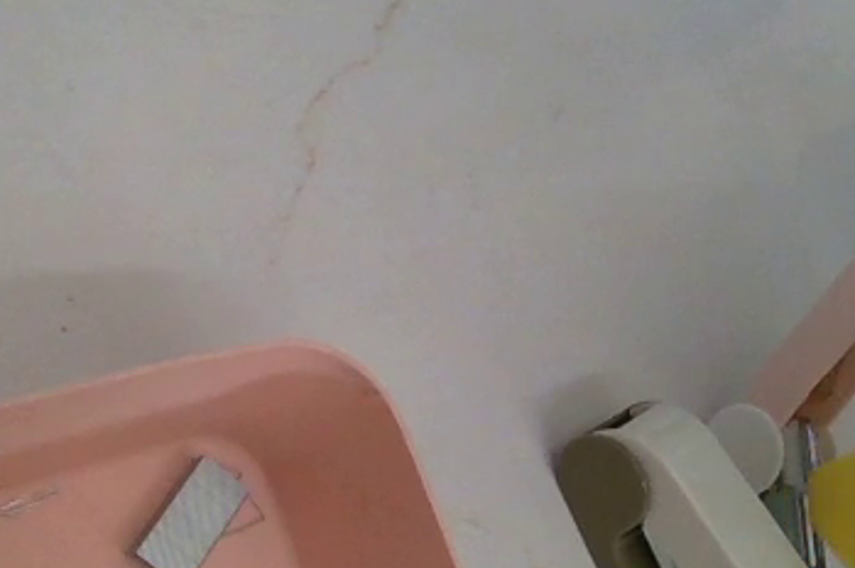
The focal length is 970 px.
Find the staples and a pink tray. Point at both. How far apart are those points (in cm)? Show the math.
Staples: pixel (194, 522), depth ≈ 19.2 cm
Pink tray: pixel (427, 554), depth ≈ 17.7 cm
Offset in the image plane ≈ 4.5 cm
Depth offset = 19.2 - 17.7 = 1.5 cm
Straight-line distance = √(offset in the image plane² + depth offset²) = √(4.5² + 1.5²) = 4.7 cm
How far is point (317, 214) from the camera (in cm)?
23.6
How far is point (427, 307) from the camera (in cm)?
24.5
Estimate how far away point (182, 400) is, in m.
0.175
